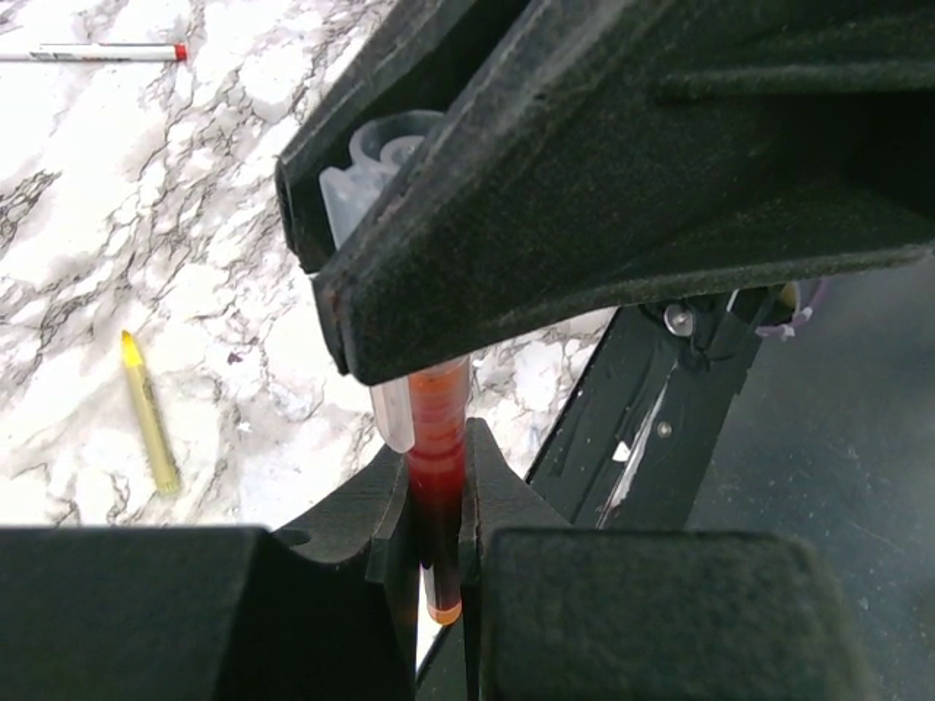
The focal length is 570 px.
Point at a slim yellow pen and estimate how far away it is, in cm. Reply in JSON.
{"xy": [140, 390], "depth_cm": 34.3}
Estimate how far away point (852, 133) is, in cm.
7.1
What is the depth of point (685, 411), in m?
0.464
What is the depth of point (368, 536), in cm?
7.3
